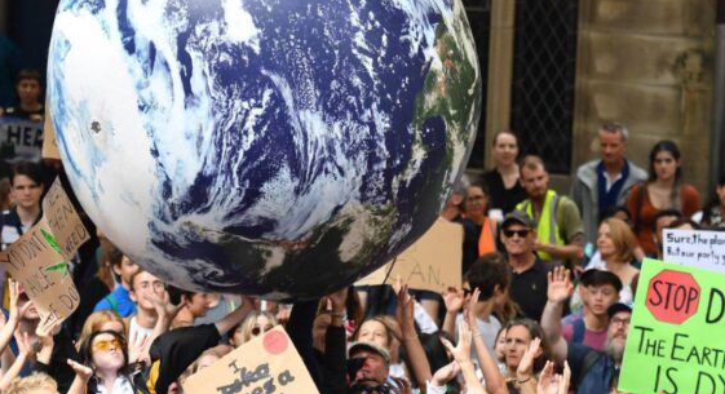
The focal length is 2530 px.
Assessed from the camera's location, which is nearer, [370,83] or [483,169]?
[370,83]

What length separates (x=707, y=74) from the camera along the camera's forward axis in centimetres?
1644

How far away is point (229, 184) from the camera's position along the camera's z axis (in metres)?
8.13

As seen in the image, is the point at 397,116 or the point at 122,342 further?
the point at 122,342

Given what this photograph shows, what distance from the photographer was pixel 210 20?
8074mm

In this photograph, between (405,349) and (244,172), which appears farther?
(405,349)

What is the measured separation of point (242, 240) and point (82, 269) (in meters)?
5.41

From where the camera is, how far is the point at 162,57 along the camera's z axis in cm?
812

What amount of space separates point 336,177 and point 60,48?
3.61ft

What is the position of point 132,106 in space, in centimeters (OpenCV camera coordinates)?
(-75, -29, 820)

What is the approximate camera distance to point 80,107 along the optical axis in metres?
8.35

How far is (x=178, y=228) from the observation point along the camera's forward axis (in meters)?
8.30

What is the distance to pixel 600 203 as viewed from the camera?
50.0ft

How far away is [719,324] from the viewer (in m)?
11.0

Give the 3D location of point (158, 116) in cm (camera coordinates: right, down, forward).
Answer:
(-66, -26, 816)

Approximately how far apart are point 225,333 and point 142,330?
1253mm

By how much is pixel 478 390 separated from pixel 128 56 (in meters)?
2.41

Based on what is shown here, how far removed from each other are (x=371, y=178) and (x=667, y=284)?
3.27 m

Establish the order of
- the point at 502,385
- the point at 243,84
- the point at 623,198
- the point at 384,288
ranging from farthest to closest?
the point at 623,198, the point at 384,288, the point at 502,385, the point at 243,84

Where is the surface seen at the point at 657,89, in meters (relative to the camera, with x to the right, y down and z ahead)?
(1.92, -0.70, 16.52)

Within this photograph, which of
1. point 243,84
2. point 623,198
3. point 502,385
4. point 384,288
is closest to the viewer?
point 243,84

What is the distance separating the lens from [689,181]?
16.4 m

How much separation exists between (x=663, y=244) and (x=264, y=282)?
190 inches
